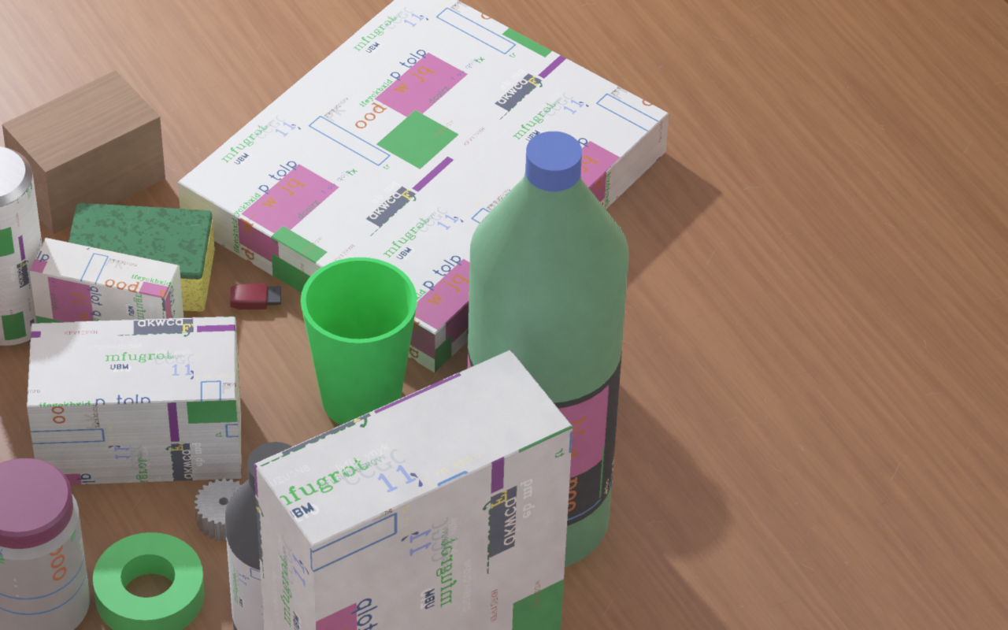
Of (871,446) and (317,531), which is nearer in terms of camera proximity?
(317,531)

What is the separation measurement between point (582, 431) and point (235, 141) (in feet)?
1.294

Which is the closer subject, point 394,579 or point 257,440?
point 394,579

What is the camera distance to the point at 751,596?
1830 mm

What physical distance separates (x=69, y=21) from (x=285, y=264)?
0.297 meters

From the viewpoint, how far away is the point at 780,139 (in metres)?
2.090

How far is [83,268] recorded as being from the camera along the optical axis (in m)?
1.893

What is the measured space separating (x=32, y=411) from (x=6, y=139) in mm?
257

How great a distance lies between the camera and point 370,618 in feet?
5.444

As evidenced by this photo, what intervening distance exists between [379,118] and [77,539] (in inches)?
16.48

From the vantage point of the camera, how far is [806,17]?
217.3cm

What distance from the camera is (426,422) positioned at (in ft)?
5.382

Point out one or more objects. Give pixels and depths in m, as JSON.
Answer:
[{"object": "box", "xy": [136, 399], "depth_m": 1.824}]

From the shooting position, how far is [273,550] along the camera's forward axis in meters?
1.650

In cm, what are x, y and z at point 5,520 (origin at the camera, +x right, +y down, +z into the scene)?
(-27.9, 11.5, 172.2)

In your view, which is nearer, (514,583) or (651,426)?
(514,583)

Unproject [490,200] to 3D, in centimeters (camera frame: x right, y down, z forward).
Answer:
(-0.9, -7.4, 199.3)

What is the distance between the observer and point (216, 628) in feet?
5.928
